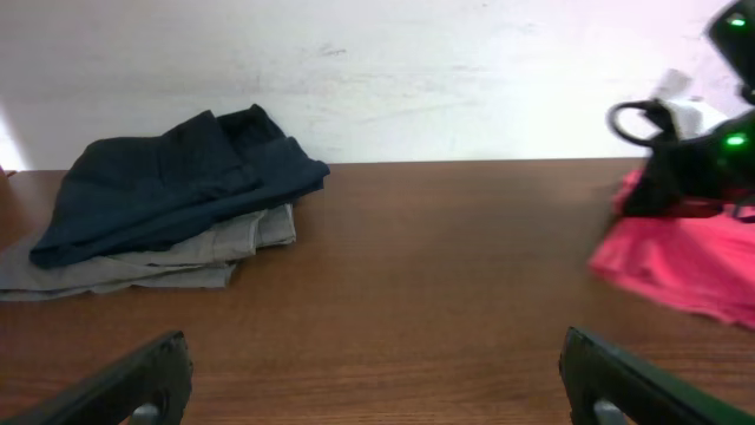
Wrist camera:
Is the red cloth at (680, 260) to your left, gripper-wise?
=> no
How far does the hand need to go straight ahead to be even with the red cloth in centimeters?
=> 25.9
